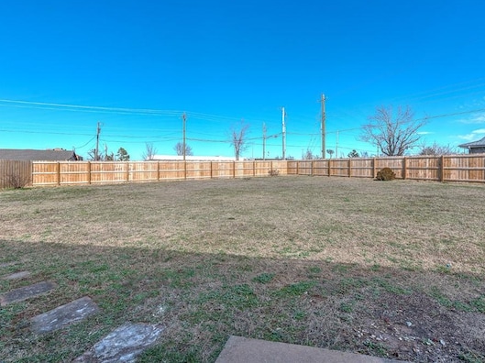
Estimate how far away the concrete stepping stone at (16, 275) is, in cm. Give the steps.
Opposite edges: (4, 278), (30, 273)
Physical span ≈ 27.8 cm
Span in pixels = √((30 - 4)² + (278 - 273)²) = 26 px
Focal length ≈ 250 px
Depth = focal length × physical span / span in pixels = 250 × 27.8 / 26 = 267.3 cm
